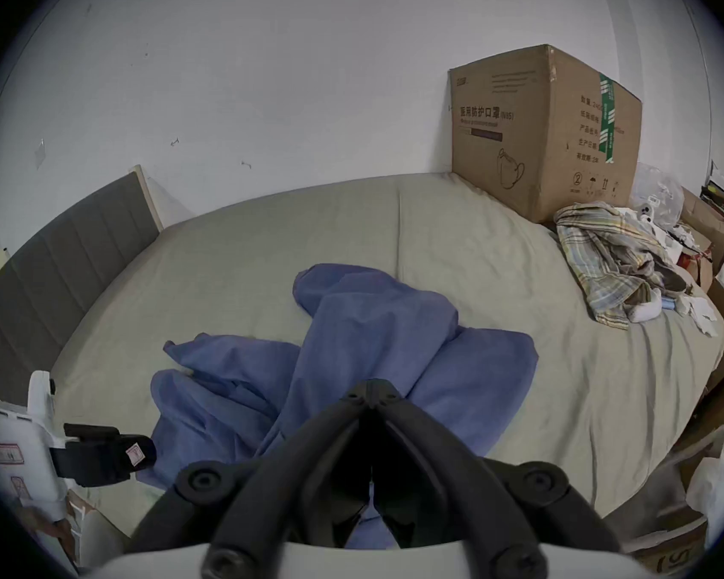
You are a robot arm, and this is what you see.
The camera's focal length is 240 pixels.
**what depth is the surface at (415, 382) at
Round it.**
roughly 22 centimetres

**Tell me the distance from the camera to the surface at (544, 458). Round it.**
roughly 16 centimetres

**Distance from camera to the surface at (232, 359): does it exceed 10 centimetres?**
yes

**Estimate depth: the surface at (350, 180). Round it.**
roughly 100 centimetres

